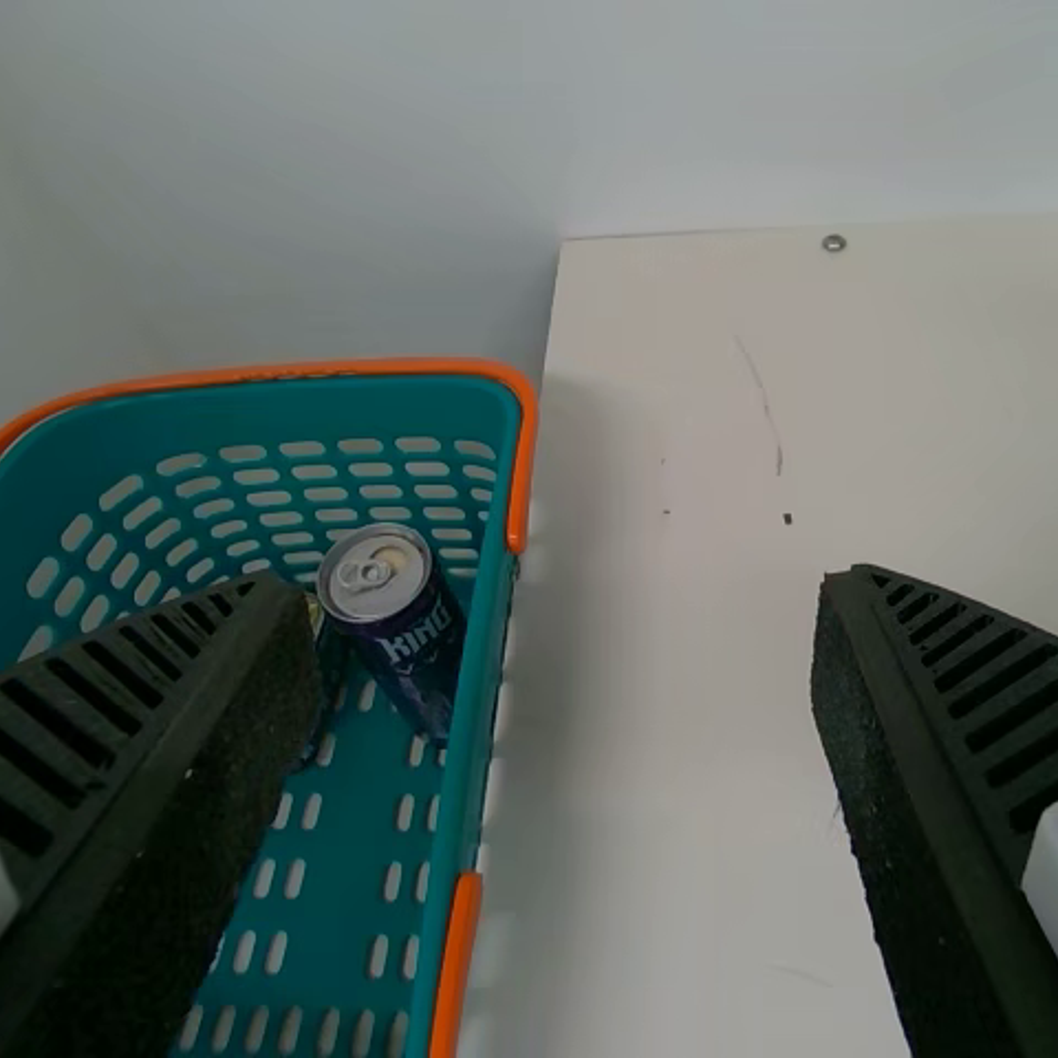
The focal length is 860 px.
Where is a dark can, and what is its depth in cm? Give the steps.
Pixel: (384, 594)
Opposite edges: (364, 661), (453, 596)
Apparent size = sqrt((453 - 364)^2 + (661 - 596)^2) = 110 px
Real size: about 5.2 cm
Distance = focal length * real size / apparent size = 860 * 5.2 / 110 = 40.7 cm
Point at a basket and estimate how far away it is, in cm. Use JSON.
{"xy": [133, 494], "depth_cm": 47.9}
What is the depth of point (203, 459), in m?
0.488
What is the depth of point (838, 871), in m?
0.317
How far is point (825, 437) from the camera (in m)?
0.436
